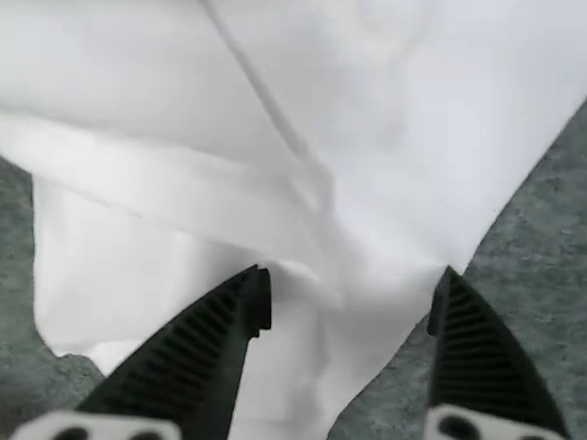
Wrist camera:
Kindly provide the distance between the point at <148, 201> and the point at <2, 61>. [centimeters] Roughly is fine. Answer in a sentence.
=> The distance of the point at <148, 201> from the point at <2, 61> is about 5 cm.
Report the depth value at the point at <465, 228>. [centimeters] Roughly is fine. Answer in a sentence.
=> From the viewpoint of this photo, the point at <465, 228> is 12 cm away.
What depth does the camera see the point at <148, 201> at in centimeters? Roughly is fine. Answer in a sentence.
=> The point at <148, 201> appears at a camera distance of 13 cm.
Is the point at <454, 228> more distant from the camera than 20 cm? True or false?
=> false
What's the front-to-back distance from the point at <200, 175> to the point at <69, 310>, relative to the camera in centimeters? Roughly is fine. Answer in a sentence.
=> The depth offset of the point at <69, 310> relative to the point at <200, 175> is 3 cm.
Quick sanity check: the point at <311, 398> more than 7 cm out from the camera? True or false?
=> true
What's the camera depth reading for the point at <2, 61> in centimeters? Roughly is fine. Answer in a sentence.
=> In this image, the depth of the point at <2, 61> is roughly 12 cm.
what's the real distance the point at <311, 398> to the point at <454, 228>
[centimeters] Roughly is fine. Answer in a sentence.
=> In the real scene, the point at <311, 398> and the point at <454, 228> are separated by 8 cm, point to point.
